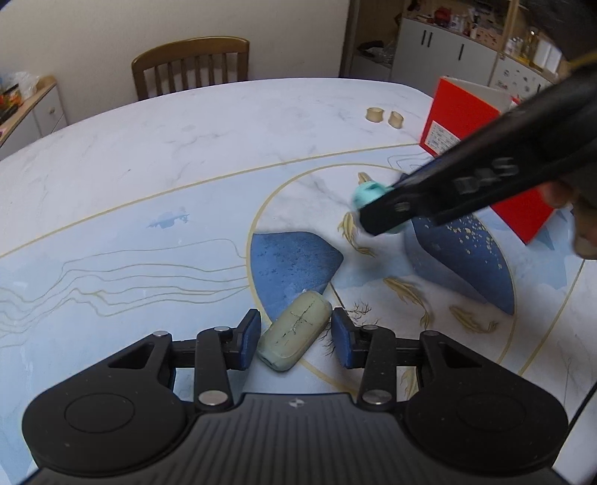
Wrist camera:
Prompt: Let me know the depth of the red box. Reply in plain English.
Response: Approximately 27.4 centimetres.

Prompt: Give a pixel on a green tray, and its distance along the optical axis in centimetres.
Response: There isn't a green tray in this view.

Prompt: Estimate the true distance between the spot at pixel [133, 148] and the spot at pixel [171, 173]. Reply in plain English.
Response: roughly 9.8 centimetres

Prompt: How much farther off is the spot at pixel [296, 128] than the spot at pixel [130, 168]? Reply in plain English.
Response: Estimated 7.6 centimetres.

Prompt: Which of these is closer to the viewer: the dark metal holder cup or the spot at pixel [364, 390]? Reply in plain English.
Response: There isn't a dark metal holder cup in this view.

